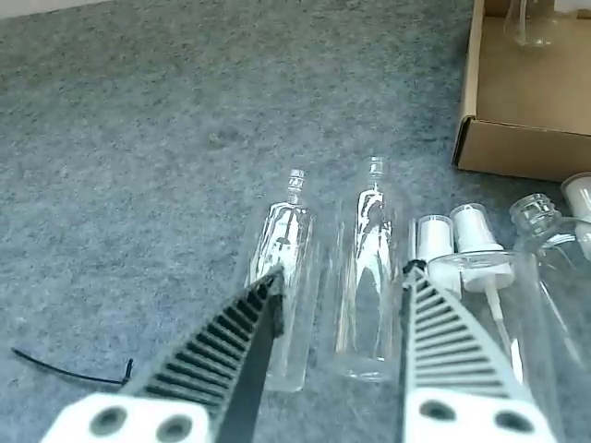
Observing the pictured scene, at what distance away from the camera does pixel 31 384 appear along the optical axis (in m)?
0.219

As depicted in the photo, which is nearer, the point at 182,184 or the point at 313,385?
the point at 313,385

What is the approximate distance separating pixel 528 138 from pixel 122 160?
25.3 centimetres

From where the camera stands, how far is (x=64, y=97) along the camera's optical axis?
0.342 metres

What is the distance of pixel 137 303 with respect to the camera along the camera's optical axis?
234 mm

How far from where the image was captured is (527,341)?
0.601 ft

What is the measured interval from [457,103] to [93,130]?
0.261 m

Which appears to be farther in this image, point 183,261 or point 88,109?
point 88,109

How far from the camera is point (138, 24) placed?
380 mm

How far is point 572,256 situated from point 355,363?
0.389ft

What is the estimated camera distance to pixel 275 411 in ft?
0.635

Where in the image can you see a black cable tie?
[66, 373]

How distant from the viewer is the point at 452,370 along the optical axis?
8.7 cm

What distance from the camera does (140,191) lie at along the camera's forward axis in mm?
277

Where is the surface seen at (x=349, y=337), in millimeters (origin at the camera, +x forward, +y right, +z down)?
(204, 27, 57)

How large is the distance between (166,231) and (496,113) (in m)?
0.217

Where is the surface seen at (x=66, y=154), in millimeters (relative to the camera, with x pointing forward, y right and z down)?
(306, -167, -48)
